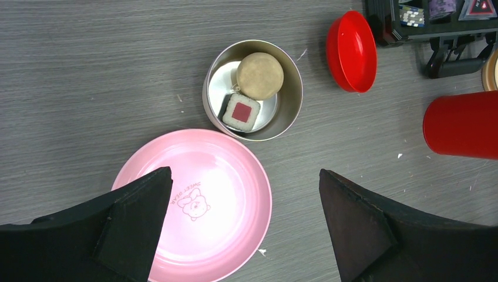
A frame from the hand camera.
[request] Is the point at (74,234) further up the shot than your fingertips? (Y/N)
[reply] N
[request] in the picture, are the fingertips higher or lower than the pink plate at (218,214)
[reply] higher
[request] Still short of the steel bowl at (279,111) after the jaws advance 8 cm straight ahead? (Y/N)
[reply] Y
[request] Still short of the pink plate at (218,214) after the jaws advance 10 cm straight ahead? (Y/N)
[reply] N
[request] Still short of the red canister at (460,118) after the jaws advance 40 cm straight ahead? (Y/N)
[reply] N
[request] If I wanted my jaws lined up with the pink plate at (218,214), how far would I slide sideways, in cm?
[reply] 3.8 to the left
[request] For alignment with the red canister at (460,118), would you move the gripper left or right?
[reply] right
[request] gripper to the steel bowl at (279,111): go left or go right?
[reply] right
